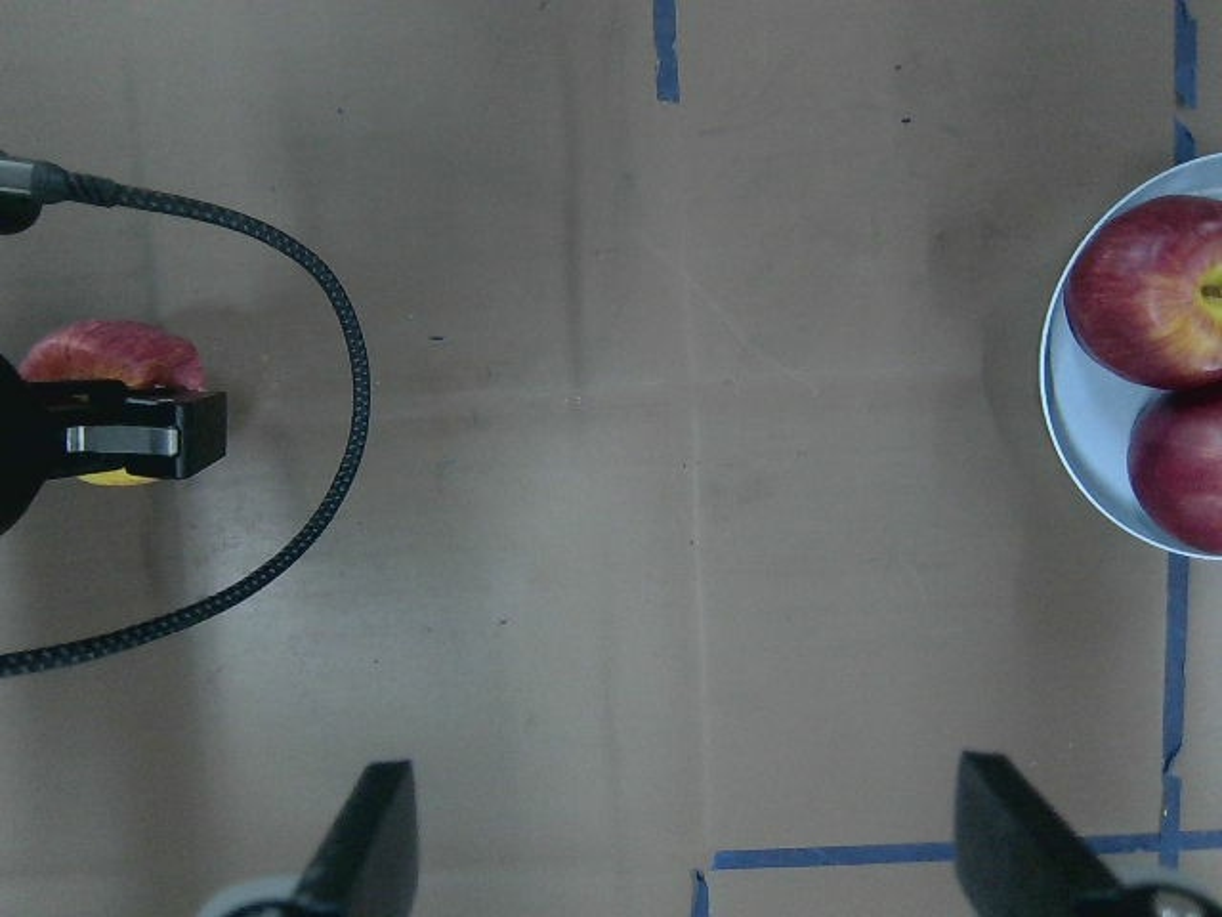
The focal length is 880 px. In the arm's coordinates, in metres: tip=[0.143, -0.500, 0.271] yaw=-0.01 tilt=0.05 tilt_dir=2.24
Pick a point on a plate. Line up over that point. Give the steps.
Plate: at (1093, 409)
Going straight down, the gripper lands at: (660, 550)
Gap right in the picture ≈ 0.199 m
Gap up in the picture ≈ 0.065 m
Picture right, in the arm's axes = (cos(yaw), sin(yaw)) = (cos(-0.01), sin(-0.01)) = (1.000, -0.010)
Picture up, in the arm's axes = (-sin(yaw), cos(yaw)) = (0.010, 1.000)
Move = gap right × picture right + gap up × picture up = 0.199 × (1.000, -0.010) + 0.065 × (0.010, 1.000) = (0.200, 0.063) m
New position = tip + move = (0.143, -0.500) + (0.200, 0.063) = (0.343, -0.437) m
Length of the move = √(0.200² + 0.063²) = 0.210 m
Already lined up (within 0.02 m)? 0.210 ≥ 0.02, so no
